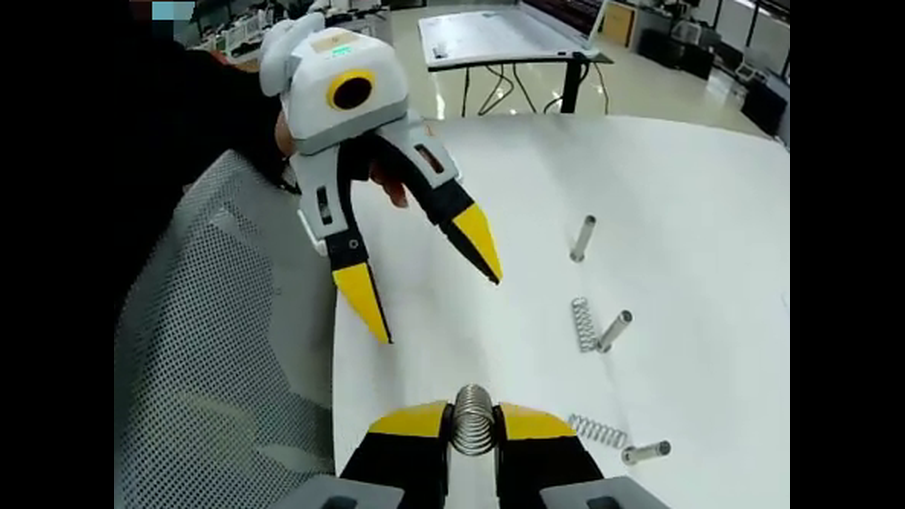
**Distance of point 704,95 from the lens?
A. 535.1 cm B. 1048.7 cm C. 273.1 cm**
C

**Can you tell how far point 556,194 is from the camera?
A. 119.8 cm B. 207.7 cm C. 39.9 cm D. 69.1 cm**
C

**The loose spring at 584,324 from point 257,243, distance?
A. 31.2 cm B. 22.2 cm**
A

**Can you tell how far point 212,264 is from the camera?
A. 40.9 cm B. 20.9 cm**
B

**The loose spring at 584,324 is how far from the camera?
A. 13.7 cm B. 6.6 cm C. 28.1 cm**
C

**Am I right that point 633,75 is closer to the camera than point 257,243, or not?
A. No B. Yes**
A

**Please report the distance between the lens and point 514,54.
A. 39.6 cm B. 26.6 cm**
A

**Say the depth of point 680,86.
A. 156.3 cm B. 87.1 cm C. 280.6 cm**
C

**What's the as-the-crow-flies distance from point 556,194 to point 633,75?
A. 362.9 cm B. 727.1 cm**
A

